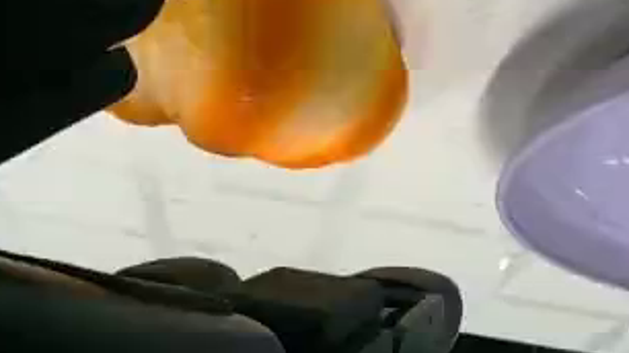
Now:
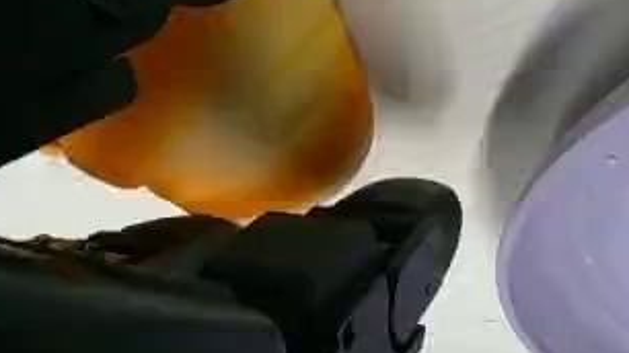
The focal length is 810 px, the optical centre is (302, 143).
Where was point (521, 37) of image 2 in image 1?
[520, 29]
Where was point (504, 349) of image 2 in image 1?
[487, 226]
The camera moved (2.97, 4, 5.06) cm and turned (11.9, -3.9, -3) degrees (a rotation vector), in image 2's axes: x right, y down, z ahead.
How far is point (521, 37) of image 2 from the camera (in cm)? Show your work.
In image 1: (520, 29)
Lens distortion: small
Corrected for the turn = (520, 29) rotated by (-11.9, 3.9, 3) degrees = (580, 211)
Parallax in y = 211 − 37 = 174 px
Pixels from centre = 211 − 143 = 68 px
Depth = (focal length × move down − pixels from centre × move ahead) ÷ parallax = (810 × 4 − 68 × 5.06) ÷ 174 = (3240 − 344.08) ÷ 174 = 2895.92 ÷ 174 = 16.6 cm
